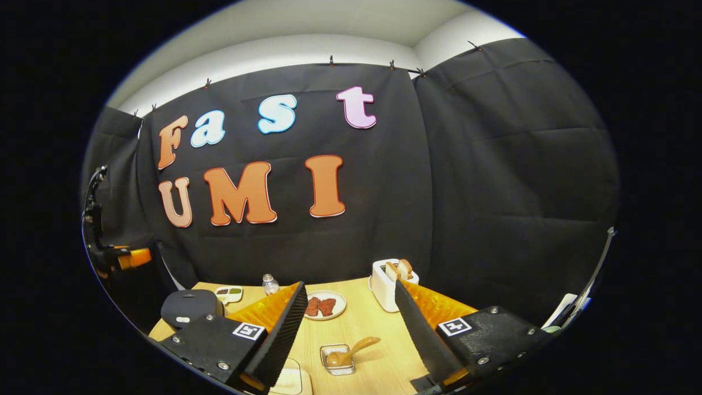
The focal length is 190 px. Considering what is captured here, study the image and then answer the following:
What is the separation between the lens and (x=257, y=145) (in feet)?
2.362

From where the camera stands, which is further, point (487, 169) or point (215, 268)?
point (215, 268)

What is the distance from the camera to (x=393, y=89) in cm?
83.6

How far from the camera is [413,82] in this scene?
2.929ft

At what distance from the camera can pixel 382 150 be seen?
2.757 ft

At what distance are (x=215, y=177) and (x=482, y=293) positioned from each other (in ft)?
4.411

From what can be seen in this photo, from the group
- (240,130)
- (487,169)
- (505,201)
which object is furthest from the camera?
(240,130)

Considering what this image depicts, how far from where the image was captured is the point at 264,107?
2.325 feet

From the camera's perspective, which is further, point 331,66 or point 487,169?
point 331,66

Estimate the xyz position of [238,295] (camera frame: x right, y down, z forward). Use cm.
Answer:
(-51.9, 50.8, 61.9)

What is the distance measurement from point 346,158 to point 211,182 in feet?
2.142

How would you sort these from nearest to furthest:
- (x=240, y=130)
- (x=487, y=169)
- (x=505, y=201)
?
(x=505, y=201), (x=487, y=169), (x=240, y=130)

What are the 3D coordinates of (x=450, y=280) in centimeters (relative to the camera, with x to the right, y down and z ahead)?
(50.6, 47.1, 74.4)

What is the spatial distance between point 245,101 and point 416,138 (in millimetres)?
893

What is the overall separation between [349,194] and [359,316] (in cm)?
57.5

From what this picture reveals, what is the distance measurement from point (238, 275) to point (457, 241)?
1.105 m

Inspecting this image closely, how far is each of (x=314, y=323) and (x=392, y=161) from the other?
0.841 meters

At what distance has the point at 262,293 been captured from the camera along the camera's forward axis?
66.7cm

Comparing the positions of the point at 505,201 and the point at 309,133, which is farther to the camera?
the point at 309,133

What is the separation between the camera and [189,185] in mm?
654

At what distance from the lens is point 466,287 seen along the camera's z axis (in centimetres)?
64.3

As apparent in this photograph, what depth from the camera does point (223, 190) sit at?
0.697m

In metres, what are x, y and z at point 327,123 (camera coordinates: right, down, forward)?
(-0.106, -0.382, 0.780)
